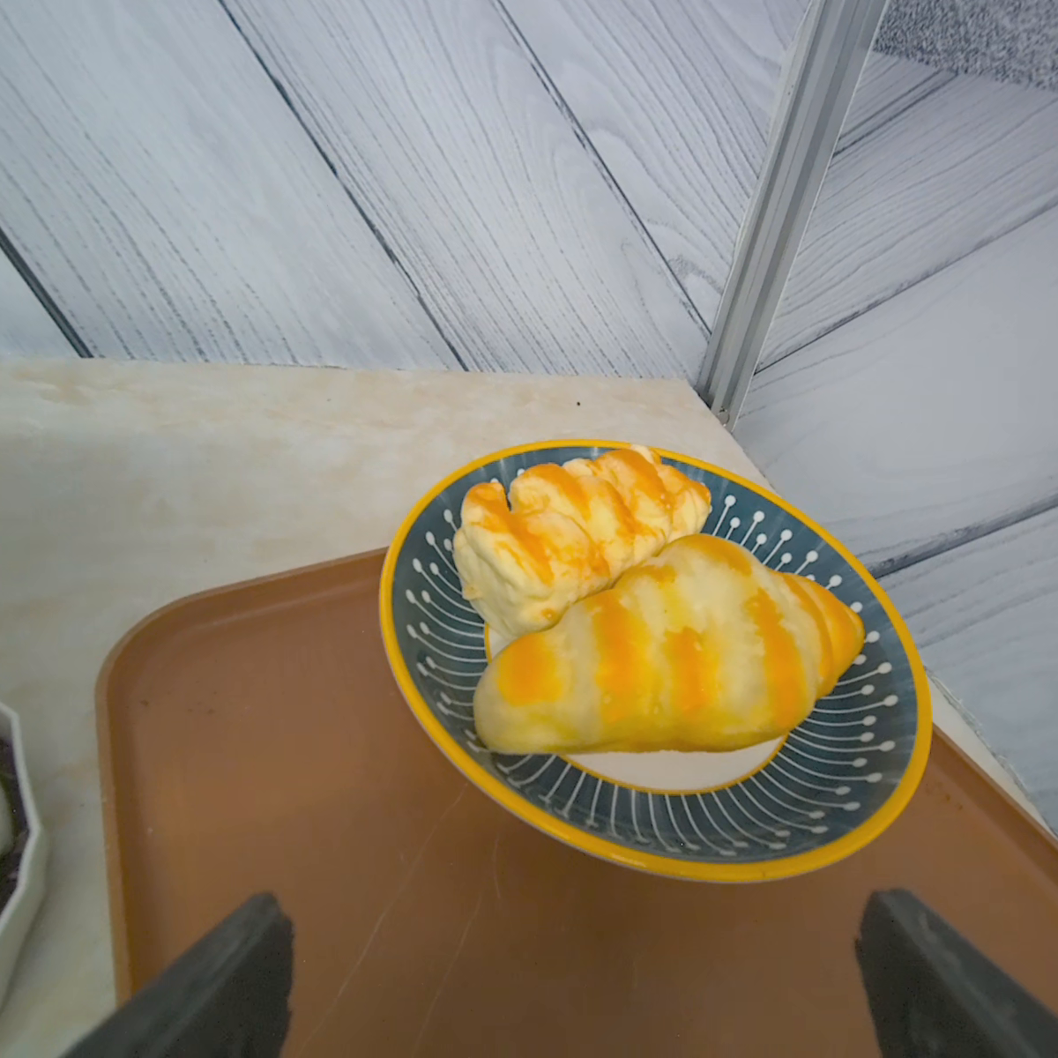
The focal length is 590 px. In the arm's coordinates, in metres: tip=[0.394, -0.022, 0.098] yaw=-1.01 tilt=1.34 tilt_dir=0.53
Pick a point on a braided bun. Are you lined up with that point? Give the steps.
Braided bun: pixel (578, 531)
Where the gripper would land, going straight down: (532, 1049)
Offset right in the image ~ 0.001 m
Offset up in the image ~ 0.130 m
Image right, in the arm's axes = (cos(yaw), sin(yaw)) = (cos(-1.01), sin(-1.01)) = (0.532, -0.847)
Image up, in the arm's axes = (-sin(yaw), cos(yaw)) = (0.847, 0.532)
Move = offset right * image right + offset up * image up = 0.001 * (0.532, -0.847) + 0.130 * (0.847, 0.532) = (0.111, 0.068) m
Target = tip + move = (0.394, -0.022) + (0.111, 0.068) = (0.505, 0.046) m
Distance to move = sqrt(0.111**2 + 0.068**2) = 0.130 m
Lined up (within 0.02 m)? 0.130 >= 0.02, so no
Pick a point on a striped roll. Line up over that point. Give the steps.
Striped roll: pixel (674, 648)
Where the gripper would land, going straight down: (532, 1049)
Offset right in the image ~ 0.031 m
Offset up in the image ~ 0.082 m
Image right, in the arm's axes = (cos(yaw), sin(yaw)) = (cos(-1.01), sin(-1.01)) = (0.532, -0.847)
Image up, in the arm's axes = (-sin(yaw), cos(yaw)) = (0.847, 0.532)
Move = offset right * image right + offset up * image up = 0.031 * (0.532, -0.847) + 0.082 * (0.847, 0.532) = (0.086, 0.017) m
Target = tip + move = (0.394, -0.022) + (0.086, 0.017) = (0.480, -0.005) m
Distance to move = sqrt(0.086**2 + 0.017**2) = 0.088 m
Lined up before moving (within 0.02 m)? 0.088 >= 0.02, so no
